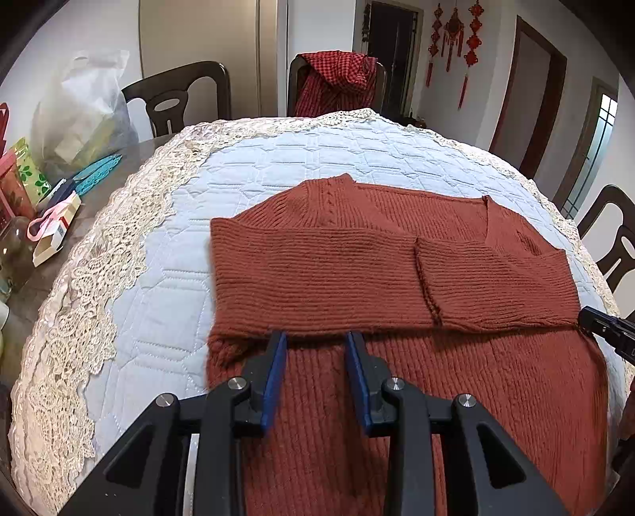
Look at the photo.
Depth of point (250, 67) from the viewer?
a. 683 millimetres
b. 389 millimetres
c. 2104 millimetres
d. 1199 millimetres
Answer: a. 683 millimetres
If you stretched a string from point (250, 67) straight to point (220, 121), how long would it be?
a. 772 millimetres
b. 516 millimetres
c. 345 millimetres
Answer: b. 516 millimetres
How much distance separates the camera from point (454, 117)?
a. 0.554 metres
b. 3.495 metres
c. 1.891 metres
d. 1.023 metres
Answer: c. 1.891 metres
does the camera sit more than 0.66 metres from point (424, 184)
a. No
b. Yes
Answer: a. No
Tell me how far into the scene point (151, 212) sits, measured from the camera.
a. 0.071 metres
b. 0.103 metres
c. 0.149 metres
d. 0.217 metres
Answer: d. 0.217 metres
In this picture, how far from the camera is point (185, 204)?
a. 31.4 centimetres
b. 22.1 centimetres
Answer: b. 22.1 centimetres
